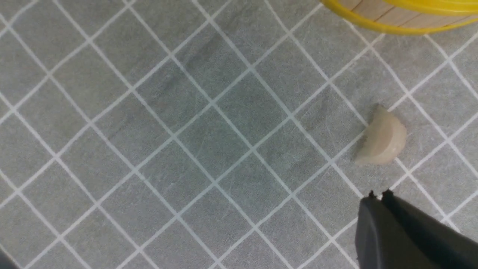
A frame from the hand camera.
the small cream-white crescent dumpling how wide
No need to be exact.
=> 3cm.
